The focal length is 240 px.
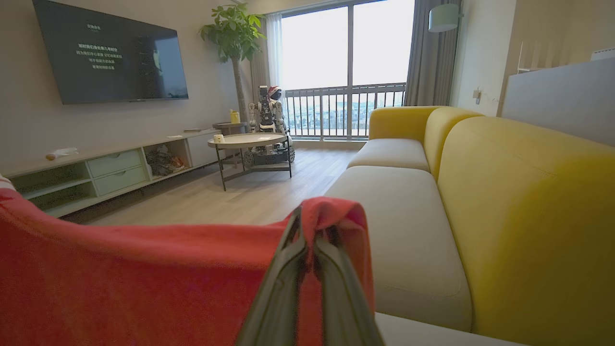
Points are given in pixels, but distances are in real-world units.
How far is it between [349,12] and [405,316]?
374.3 centimetres

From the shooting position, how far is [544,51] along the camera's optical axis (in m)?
1.187

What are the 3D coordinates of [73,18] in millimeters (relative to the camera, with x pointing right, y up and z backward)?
(-1805, 1192, -1722)

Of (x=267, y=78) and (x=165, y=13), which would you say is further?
(x=267, y=78)

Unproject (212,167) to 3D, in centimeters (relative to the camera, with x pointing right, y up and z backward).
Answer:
(-125.0, 6.7, -316.0)

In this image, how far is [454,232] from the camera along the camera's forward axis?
896 millimetres

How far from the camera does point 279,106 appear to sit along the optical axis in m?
3.001

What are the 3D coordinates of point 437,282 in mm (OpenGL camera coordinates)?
(335, -285, -616)

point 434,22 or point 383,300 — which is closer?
point 383,300

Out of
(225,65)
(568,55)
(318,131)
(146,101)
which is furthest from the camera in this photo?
(318,131)

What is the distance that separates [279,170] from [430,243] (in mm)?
2169

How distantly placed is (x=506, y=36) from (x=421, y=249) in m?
1.423

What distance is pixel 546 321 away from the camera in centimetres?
44.7

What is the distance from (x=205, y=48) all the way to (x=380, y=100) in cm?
246.6

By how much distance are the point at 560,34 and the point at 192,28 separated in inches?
131.76

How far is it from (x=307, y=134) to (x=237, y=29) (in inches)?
72.39

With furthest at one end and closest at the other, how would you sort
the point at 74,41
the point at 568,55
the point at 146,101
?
the point at 146,101, the point at 74,41, the point at 568,55

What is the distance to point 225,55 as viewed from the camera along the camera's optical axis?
318.8 cm

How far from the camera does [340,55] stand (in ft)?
11.612

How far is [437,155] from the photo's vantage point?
150.6 cm

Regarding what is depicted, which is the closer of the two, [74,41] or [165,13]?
[74,41]

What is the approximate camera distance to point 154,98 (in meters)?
2.381

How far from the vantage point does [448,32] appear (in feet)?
9.114
